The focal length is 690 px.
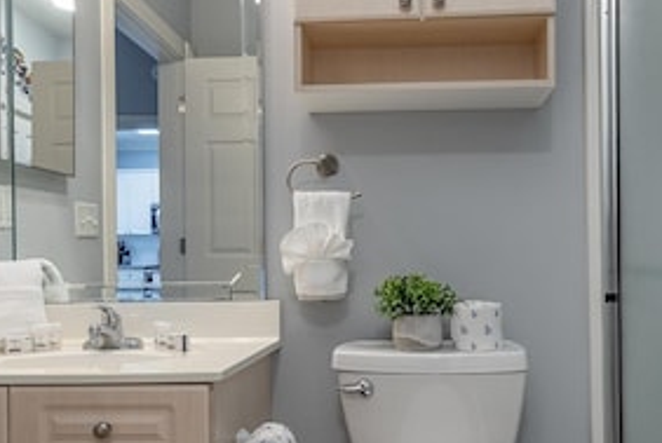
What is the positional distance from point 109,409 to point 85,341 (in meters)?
0.61

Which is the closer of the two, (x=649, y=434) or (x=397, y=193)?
(x=649, y=434)

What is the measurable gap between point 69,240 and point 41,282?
0.48ft

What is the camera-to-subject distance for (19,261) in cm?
182

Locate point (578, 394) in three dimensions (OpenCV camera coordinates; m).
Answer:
(0.64, 0.45, 1.72)

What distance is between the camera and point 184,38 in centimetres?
187

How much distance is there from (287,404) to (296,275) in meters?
0.35

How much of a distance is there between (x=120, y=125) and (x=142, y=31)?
0.26m

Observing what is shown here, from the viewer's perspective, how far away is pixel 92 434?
1.23 m

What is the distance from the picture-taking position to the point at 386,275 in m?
1.79

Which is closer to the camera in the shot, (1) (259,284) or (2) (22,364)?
(2) (22,364)

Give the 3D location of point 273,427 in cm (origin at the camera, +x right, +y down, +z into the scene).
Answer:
(-12, 44, 144)

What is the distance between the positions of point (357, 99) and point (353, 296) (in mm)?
507

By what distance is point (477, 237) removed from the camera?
5.82 feet

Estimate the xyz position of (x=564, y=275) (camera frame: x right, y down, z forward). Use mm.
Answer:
(608, 143, 1742)

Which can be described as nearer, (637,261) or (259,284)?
(637,261)

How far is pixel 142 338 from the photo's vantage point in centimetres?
179

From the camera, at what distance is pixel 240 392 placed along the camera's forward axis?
145 centimetres

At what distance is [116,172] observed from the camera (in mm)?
1877

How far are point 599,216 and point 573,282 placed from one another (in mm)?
181

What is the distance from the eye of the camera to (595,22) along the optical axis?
5.64 feet
